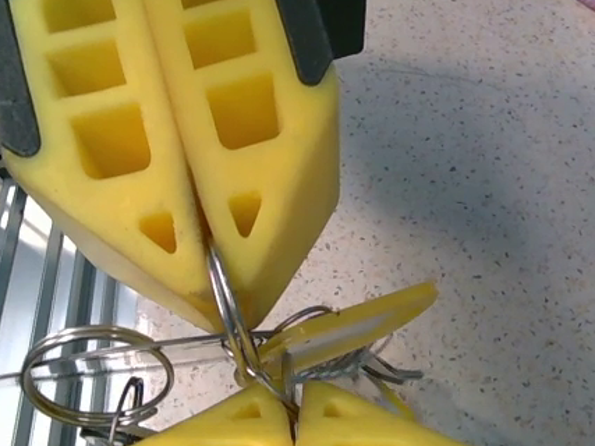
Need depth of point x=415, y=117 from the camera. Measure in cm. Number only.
35.8
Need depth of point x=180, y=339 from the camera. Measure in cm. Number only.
28.2
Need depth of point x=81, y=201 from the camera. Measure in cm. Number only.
7.8
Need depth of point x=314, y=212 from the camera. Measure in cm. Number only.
8.9
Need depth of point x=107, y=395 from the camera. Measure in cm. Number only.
27.6
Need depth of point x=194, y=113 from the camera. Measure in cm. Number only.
8.0
